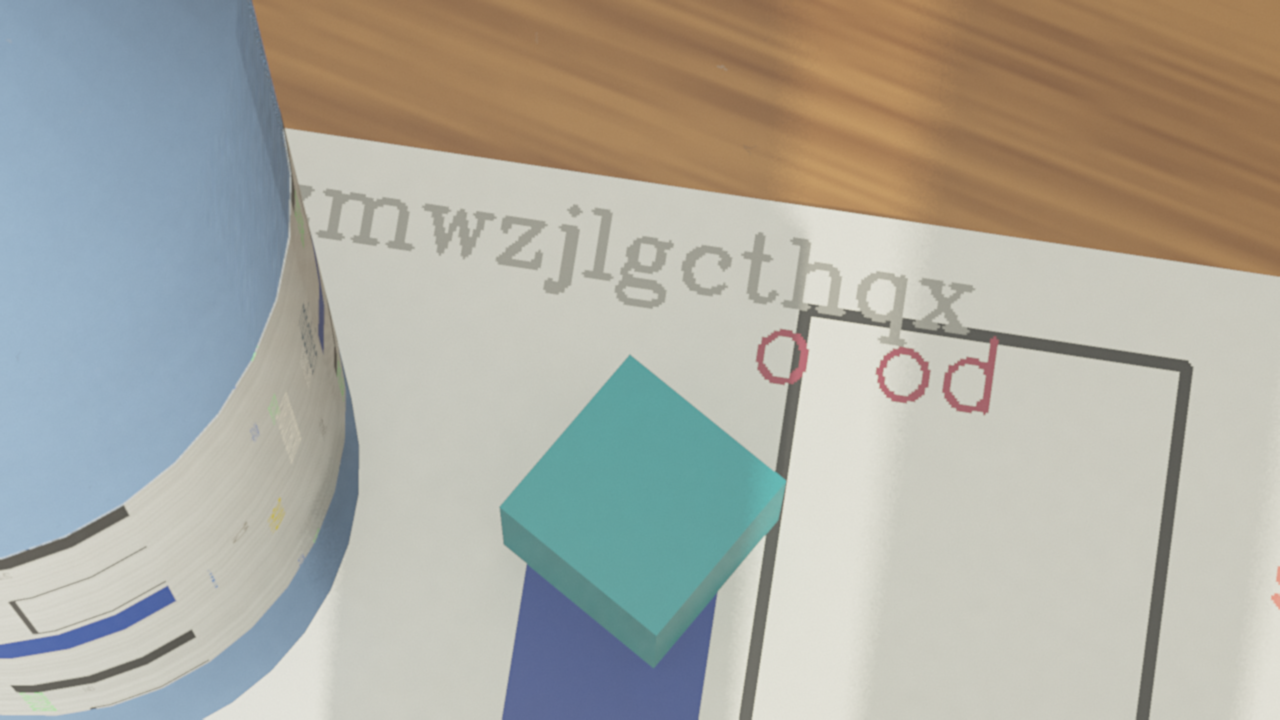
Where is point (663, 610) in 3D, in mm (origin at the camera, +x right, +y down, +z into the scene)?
(3, 36, 624)

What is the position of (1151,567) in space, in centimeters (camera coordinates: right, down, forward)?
(7.8, 3.2, 65.7)

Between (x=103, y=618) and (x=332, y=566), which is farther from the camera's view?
(x=332, y=566)

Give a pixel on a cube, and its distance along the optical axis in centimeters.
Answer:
(641, 510), 62.8 centimeters

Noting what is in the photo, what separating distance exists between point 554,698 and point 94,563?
0.477 ft

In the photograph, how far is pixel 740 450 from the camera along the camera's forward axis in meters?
0.630

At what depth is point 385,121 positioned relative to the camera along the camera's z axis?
2.207 feet

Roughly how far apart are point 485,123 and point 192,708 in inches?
4.11

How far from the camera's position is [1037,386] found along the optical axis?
2.177 ft

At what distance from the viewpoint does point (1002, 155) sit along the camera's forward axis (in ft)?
2.206

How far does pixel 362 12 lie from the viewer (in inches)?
26.64

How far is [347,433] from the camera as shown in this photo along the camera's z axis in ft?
2.060

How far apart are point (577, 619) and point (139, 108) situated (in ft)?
0.810

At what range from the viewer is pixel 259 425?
53.0 centimetres

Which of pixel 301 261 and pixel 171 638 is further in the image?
pixel 171 638

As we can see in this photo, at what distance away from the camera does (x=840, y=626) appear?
0.655 meters

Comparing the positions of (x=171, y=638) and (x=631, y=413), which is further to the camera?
(x=631, y=413)

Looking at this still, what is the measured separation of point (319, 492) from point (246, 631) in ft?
0.083
